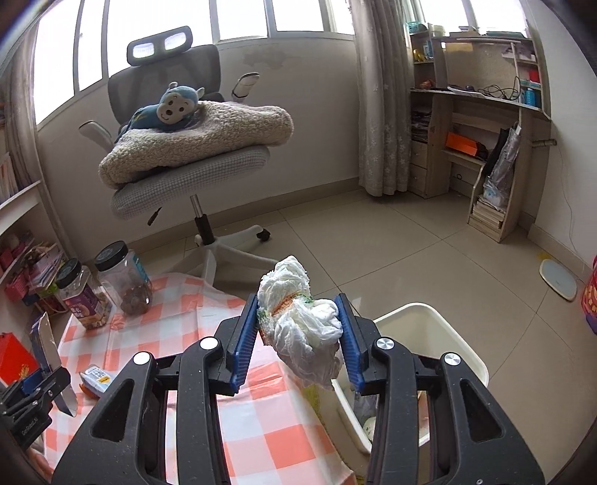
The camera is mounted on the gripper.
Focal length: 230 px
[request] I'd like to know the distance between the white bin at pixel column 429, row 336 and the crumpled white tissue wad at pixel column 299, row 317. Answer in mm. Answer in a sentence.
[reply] As the crow flies, the white bin at pixel column 429, row 336 to the crumpled white tissue wad at pixel column 299, row 317 is 400 mm.
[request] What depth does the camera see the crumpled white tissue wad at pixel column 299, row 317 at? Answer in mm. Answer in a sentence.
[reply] The picture puts the crumpled white tissue wad at pixel column 299, row 317 at a depth of 95 mm.
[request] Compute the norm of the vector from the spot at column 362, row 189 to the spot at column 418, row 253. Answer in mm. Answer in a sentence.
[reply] A straight line from the spot at column 362, row 189 to the spot at column 418, row 253 would be 774 mm long.
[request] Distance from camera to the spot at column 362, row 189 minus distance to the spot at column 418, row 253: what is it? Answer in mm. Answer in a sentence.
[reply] Compared with the spot at column 418, row 253, the spot at column 362, row 189 is farther from the lens by 642 mm.
